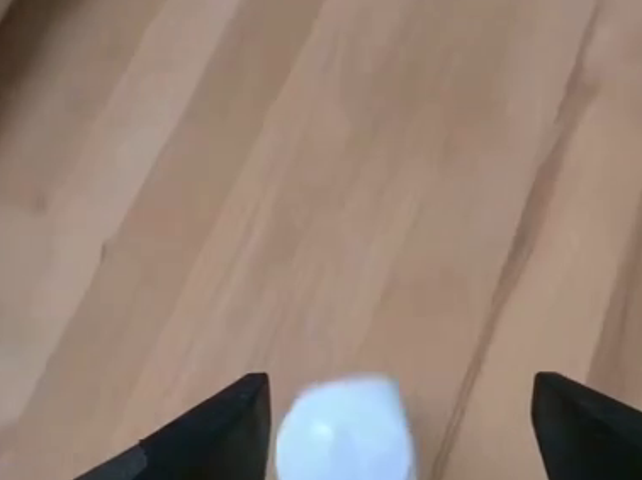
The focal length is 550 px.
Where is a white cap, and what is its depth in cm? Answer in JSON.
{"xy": [347, 477], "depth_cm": 15.0}
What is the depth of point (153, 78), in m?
0.303
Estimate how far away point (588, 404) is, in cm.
8.6
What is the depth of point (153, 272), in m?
0.268
